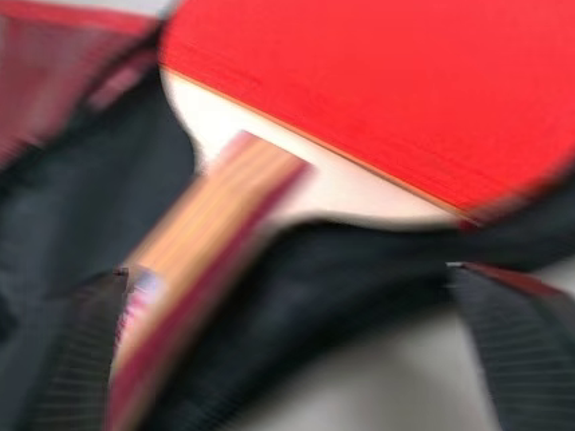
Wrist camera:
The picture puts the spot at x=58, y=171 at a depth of 17.9 cm.
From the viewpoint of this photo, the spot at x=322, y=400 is 14.3 cm away.
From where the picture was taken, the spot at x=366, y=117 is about 16.4 cm away.
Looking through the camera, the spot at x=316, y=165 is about 16.0 cm away.
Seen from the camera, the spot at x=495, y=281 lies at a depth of 9.4 cm.
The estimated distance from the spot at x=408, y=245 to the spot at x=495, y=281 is 6.1 cm.
